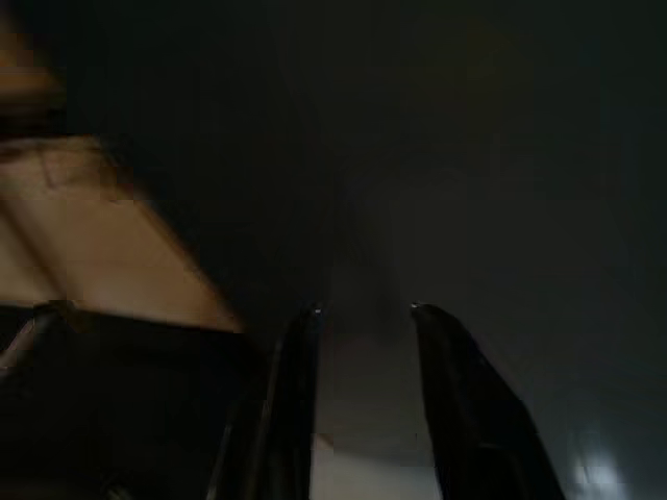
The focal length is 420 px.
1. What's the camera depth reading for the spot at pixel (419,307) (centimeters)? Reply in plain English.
The distance between the lens and the spot at pixel (419,307) is 10.1 centimeters.
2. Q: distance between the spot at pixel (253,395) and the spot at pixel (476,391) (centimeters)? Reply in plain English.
A straight line from the spot at pixel (253,395) to the spot at pixel (476,391) would be 3.9 centimeters long.
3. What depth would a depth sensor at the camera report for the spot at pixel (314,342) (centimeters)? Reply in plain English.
From the lens, the spot at pixel (314,342) is about 9.4 centimeters away.
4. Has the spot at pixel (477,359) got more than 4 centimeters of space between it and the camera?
Yes
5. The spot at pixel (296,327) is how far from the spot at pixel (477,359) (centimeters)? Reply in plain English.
As the crow flies, the spot at pixel (477,359) to the spot at pixel (296,327) is 3.8 centimeters.
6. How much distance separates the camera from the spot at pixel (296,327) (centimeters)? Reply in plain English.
As far as I can tell, the spot at pixel (296,327) is 9.3 centimeters from the camera.
